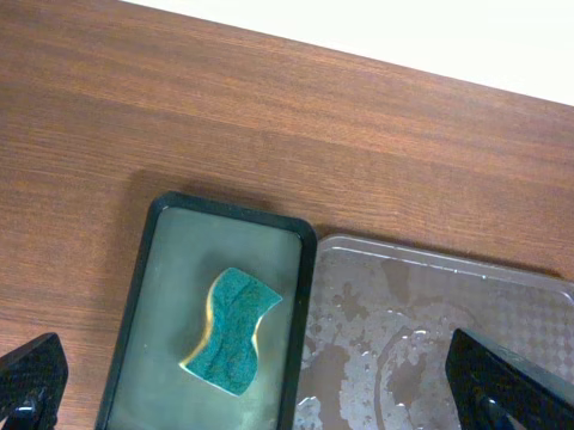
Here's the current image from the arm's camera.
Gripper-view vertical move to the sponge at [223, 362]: Down
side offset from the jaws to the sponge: Left 3.6 centimetres
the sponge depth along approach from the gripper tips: 21.4 centimetres
